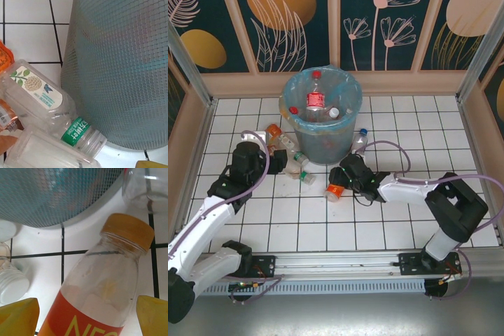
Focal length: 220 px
For pixel (77,101) and pixel (153,31), which is farther from the camera?
Answer: Pixel (77,101)
Tell me the distance between the camera and pixel (50,140).
Answer: ~25.2 centimetres
Camera-wise, pixel (86,102) or pixel (46,36), which is closer?
Answer: Pixel (86,102)
How far is pixel (66,70) from where the picture was taken?
Answer: ~31.2 centimetres
What is the depth value of pixel (72,109)?
Answer: ~28.5 centimetres
Please determine how far apart pixel (50,140) and pixel (77,101) are.
Answer: ~7.2 centimetres
How far would I have to move to get from pixel (72,109) to pixel (153,31) in a straight line?
Answer: ~15.4 centimetres
